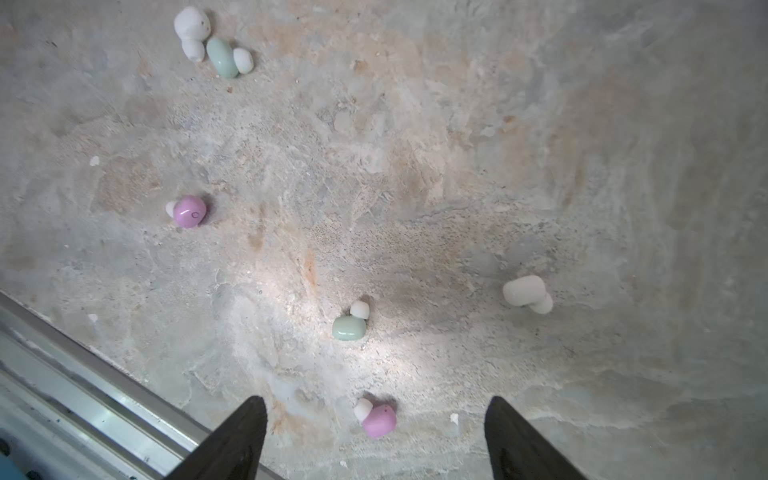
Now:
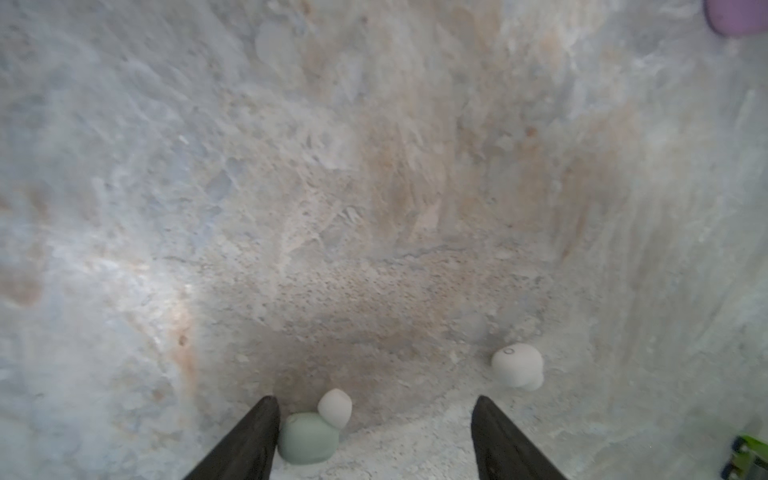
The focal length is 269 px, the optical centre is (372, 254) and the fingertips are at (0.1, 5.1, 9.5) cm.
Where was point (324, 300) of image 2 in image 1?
[375, 246]
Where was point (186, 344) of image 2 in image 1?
[311, 270]
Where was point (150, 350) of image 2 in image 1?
[297, 272]
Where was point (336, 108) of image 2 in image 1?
[373, 141]
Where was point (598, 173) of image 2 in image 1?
[589, 131]
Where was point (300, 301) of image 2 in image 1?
[362, 247]
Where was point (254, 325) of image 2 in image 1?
[340, 261]
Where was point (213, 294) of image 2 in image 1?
[322, 244]
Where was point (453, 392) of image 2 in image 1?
[475, 314]
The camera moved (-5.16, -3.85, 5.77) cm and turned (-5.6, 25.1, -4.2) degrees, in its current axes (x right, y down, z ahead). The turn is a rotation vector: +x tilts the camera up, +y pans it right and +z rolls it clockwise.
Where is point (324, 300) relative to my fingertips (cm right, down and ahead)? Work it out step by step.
In image 1: (375, 246)
Lens distortion: small
Without the rotation = (375, 246) rotated by (5.6, -25.1, 4.2) degrees = (251, 213)
Disparity in y = 213 - 300 = -87 px
Pixels from centre = 213 - 254 = -41 px
Depth = (focal length * move down - pixels from centre * move ahead) / disparity = (269 * (-3.85) - (-41) * 5.77) / (-87) = (-1035.65 - (-236.57)) / (-87) = -799.08 / (-87) = 9.2 cm
Right of the camera = (x - centre x) * depth / focal length = (324 - 372) * 9.2 / 269 = -1.6 cm
Down from the camera = (y - centre y) * depth / focal length = (300 - 254) * 9.2 / 269 = 1.6 cm
From the fingertips = (right, down, depth) - fingertips = (-1.6, 1.6, 9.2) - (0.1, 5.1, 9.5) = (-1.7, -3.5, -0.3) cm
Between the fingers? no
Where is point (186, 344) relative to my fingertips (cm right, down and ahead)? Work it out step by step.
In image 1: (311, 270)
Lens distortion: small
Without the rotation = (311, 270) rotated by (5.6, -25.1, 4.2) degrees = (163, 233)
Disparity in y = 233 - 344 = -111 px
Pixels from centre = 233 - 254 = -21 px
Depth = (focal length * move down - pixels from centre * move ahead) / disparity = (269 * (-3.85) - (-21) * 5.77) / (-111) = (-1035.65 - (-121.17)) / (-111) = -914.48 / (-111) = 8.2 cm
Right of the camera ~ -5.6 cm
Down from the camera ~ 2.6 cm
From the fingertips = (right, down, depth) - fingertips = (-5.6, 2.6, 8.2) - (0.1, 5.1, 9.5) = (-5.7, -2.5, -1.3) cm
Between the fingers? no
